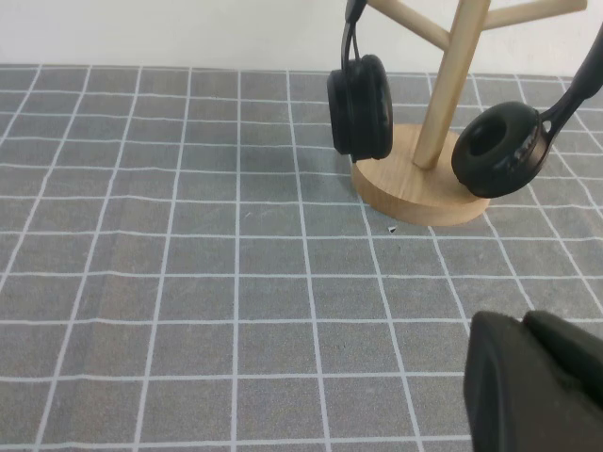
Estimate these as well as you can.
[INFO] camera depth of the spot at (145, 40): 22 inches
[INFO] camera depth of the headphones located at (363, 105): 14 inches
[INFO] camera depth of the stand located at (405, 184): 17 inches
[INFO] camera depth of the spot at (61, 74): 22 inches
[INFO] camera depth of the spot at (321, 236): 16 inches
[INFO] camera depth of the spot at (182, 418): 12 inches
